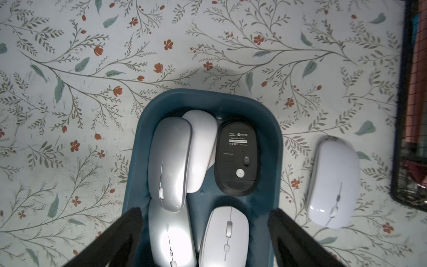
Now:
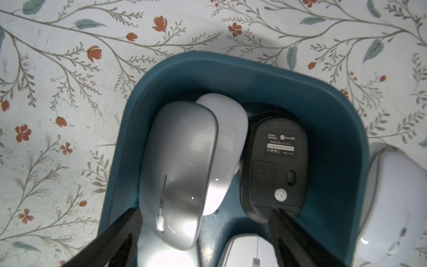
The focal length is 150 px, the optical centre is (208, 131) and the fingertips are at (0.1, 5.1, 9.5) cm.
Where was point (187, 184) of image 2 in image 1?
[175, 167]
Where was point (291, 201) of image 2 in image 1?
[247, 176]
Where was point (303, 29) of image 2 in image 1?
[255, 60]
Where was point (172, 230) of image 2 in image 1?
[168, 196]
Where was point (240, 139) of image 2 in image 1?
[210, 138]
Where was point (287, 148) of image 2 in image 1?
[242, 141]
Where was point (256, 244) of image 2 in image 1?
[230, 212]
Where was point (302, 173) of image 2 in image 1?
[253, 157]
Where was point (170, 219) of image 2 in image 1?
[167, 189]
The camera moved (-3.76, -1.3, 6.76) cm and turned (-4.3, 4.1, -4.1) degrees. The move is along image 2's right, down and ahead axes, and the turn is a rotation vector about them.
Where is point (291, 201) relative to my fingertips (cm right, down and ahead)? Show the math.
In image 1: (247, 176)
Lens distortion: small
Corrected for the turn = (247, 176) rotated by (4.3, -4.1, 4.1) degrees = (232, 166)
Parallax in x = 232 - 291 = -59 px
Pixels from centre = 232 - 208 = 24 px
Depth = (focal length × move right - pixels from centre × move ahead) / parallax = (150 × (-3.76) - 24 × 6.76) / (-59) = (-564 - 162.24) / (-59) = -726.24 / (-59) = 12.3 cm
Right of the camera ≈ 6.9 cm
Down from the camera ≈ 5.3 cm
From the fingertips = (right, down, depth) - fingertips = (6.9, 5.3, 12.3) - (0.1, 5.1, 9.5) = (6.8, 0.2, 2.8) cm
Would the fingertips close on that exact spot? no
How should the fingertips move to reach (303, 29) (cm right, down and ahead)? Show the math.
In image 1: (255, 60)
Lens distortion: small
Corrected for the turn = (255, 60) rotated by (4.3, -4.1, 4.1) degrees = (250, 51)
Parallax in x = 250 - 303 = -53 px
Pixels from centre = 250 - 208 = 42 px
Depth = (focal length × move right - pixels from centre × move ahead) / parallax = (150 × (-3.76) - 42 × 6.76) / (-53) = (-564 - 283.92) / (-53) = -847.92 / (-53) = 16.0 cm
Right of the camera ≈ 10.2 cm
Down from the camera ≈ -10.2 cm
From the fingertips = (right, down, depth) - fingertips = (10.2, -10.2, 16.0) - (0.1, 5.1, 9.5) = (10.1, -15.3, 6.5) cm
Would the fingertips close on that exact spot? no
